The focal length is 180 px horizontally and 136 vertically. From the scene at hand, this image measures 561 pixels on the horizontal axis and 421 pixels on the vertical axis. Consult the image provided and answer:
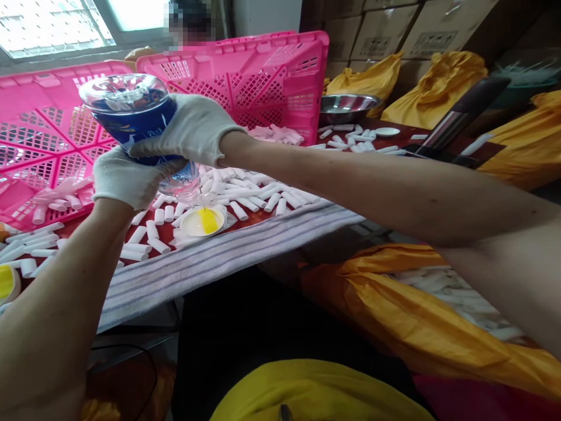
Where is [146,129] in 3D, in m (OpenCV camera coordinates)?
(-0.130, -0.107, 0.155)

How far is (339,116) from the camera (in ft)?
2.698

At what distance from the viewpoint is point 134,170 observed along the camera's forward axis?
0.570 feet

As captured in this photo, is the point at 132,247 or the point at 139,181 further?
the point at 132,247

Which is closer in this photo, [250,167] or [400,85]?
[250,167]

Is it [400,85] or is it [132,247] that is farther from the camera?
[400,85]

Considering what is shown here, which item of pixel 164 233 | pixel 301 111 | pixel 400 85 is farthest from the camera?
pixel 400 85

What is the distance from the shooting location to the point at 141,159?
186 mm

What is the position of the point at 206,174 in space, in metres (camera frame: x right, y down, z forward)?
(-0.215, -0.141, 0.502)

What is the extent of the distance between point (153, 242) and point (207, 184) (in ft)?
0.778

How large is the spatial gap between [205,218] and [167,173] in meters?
0.194

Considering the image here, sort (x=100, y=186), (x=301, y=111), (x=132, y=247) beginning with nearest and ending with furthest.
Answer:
(x=100, y=186) → (x=132, y=247) → (x=301, y=111)

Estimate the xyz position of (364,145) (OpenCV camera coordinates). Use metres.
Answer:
(0.263, -0.285, 0.693)

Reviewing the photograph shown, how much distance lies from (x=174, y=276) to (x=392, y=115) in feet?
5.400

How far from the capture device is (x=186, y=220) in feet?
1.270

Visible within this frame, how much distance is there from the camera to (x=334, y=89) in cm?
143.3

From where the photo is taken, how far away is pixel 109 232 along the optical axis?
0.511 feet

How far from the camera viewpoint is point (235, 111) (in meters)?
0.657

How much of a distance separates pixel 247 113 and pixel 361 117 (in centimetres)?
46.2

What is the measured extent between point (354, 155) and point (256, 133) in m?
0.651

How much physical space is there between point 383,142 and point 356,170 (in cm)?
71.3

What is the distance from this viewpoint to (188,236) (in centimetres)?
35.7

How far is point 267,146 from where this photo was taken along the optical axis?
167 mm
